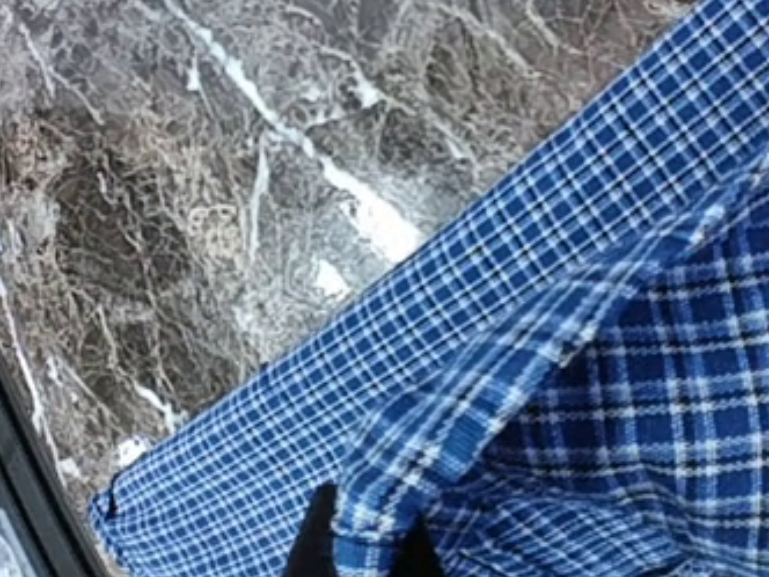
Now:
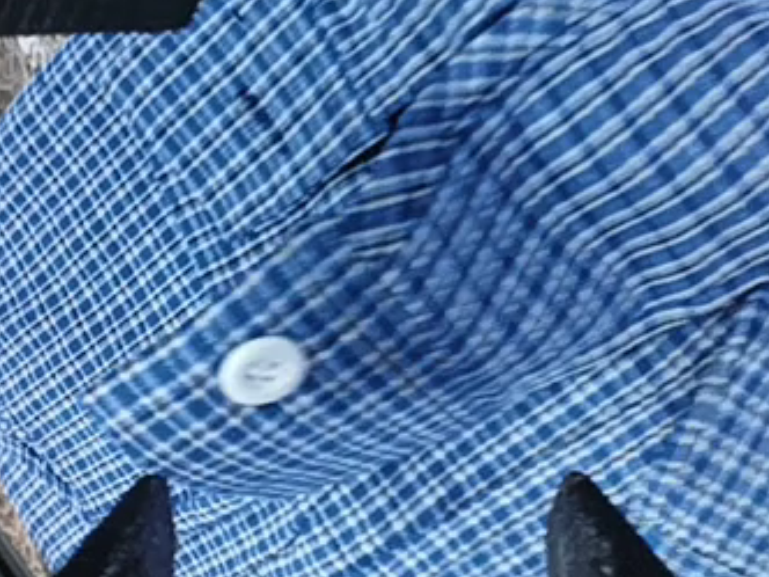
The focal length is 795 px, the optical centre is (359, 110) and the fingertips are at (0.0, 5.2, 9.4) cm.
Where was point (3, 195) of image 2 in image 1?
[225, 471]
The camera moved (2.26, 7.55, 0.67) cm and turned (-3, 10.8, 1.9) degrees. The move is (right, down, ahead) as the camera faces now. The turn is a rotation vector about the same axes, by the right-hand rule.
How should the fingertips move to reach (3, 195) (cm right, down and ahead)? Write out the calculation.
In image 1: (225, 471)
Lens distortion: too large to triangulate
Depth ≈ 20.9 cm
Right of the camera ≈ -10.1 cm
Down from the camera ≈ 2.4 cm
Offset = (right, down, depth) - fingertips = (-10.1, 2.4, 20.9) - (0.0, 5.2, 9.4) = (-10.1, -2.8, 11.5) cm
Between the fingers? no
